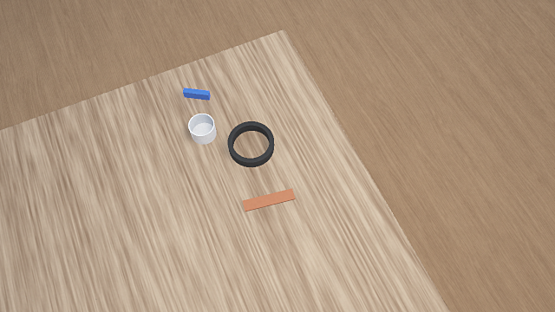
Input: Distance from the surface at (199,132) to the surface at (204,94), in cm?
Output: 8.5
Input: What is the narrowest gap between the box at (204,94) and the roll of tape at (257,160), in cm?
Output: 10.1
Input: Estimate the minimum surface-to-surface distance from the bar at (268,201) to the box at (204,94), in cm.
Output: 24.8
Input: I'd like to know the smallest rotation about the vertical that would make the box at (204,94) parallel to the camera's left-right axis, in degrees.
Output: 8
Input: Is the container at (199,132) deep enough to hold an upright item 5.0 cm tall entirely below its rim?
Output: no
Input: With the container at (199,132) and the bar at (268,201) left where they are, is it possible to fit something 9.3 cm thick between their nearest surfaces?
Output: yes
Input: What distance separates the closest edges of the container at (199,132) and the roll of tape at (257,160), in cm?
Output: 3.2
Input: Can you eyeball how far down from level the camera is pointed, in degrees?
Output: 64
